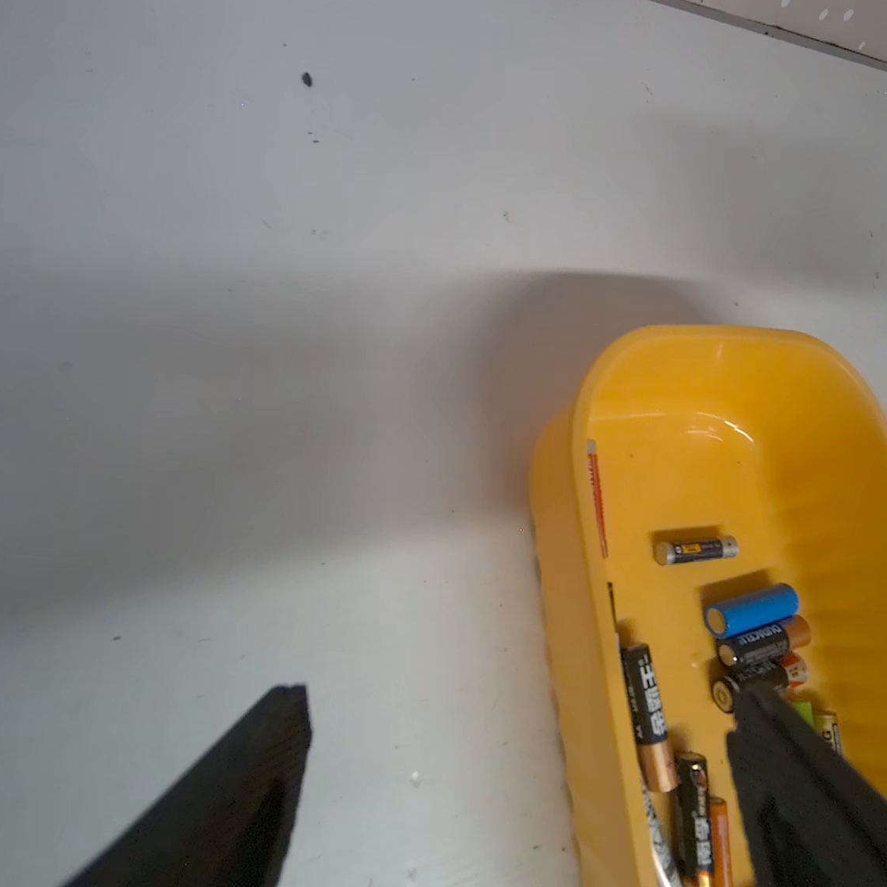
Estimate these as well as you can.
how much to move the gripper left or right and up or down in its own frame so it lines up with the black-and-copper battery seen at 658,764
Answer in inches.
Right: 2.0 inches, then down: 4.6 inches
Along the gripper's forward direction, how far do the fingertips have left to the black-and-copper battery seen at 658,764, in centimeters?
6.0 centimeters
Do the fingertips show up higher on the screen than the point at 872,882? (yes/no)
Yes
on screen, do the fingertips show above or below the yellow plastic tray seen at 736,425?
Below
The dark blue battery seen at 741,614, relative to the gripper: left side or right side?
Right
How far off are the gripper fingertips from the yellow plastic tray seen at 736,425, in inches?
8.4 inches
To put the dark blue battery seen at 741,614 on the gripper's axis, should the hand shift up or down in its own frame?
Down
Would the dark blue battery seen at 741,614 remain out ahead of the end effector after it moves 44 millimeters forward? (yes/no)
Yes
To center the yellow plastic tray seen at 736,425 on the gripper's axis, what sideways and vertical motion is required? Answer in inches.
Right: 4.3 inches, then down: 1.7 inches
